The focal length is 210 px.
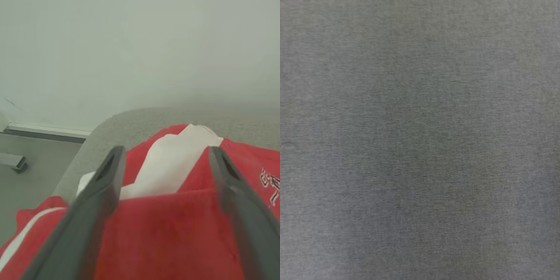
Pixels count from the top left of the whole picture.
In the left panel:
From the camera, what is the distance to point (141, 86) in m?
0.446

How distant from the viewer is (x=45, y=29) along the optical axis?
40.8cm

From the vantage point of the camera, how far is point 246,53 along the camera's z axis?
330 mm

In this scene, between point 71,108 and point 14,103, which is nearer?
point 71,108

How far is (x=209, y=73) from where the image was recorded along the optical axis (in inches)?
14.79

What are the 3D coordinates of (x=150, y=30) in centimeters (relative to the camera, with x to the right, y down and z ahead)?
(1.7, -18.4, 35.2)

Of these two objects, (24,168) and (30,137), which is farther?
(30,137)

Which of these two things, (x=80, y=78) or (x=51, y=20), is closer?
(x=51, y=20)

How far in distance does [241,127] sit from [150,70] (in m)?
0.239

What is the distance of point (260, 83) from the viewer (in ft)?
1.181

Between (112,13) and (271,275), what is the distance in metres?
0.395

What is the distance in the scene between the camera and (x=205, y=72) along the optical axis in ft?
1.239

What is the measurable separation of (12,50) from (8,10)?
0.294ft

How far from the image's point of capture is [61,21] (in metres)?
0.388

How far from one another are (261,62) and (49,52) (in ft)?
1.344

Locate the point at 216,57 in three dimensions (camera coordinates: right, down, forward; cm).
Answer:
(13.2, -14.3, 35.0)

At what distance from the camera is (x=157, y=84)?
16.88 inches

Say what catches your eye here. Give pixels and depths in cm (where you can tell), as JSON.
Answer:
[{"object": "red garment", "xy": [164, 236]}, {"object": "pale wall", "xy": [185, 47], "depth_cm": 35.4}, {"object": "floor", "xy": [27, 188], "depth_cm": 67.2}]
